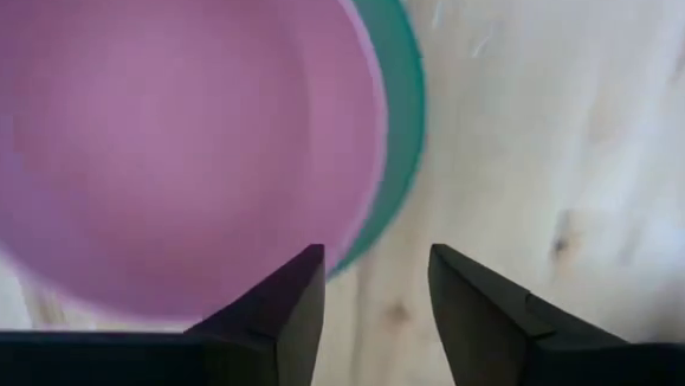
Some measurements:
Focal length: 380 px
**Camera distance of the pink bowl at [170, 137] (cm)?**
21.4 cm.

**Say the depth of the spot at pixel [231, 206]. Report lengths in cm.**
21.9 cm.

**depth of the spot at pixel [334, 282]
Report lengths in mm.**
259 mm.

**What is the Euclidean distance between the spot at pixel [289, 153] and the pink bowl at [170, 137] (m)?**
0.068 m.

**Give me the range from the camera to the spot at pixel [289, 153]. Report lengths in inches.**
8.4 in.

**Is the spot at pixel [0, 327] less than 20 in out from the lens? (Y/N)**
Y.

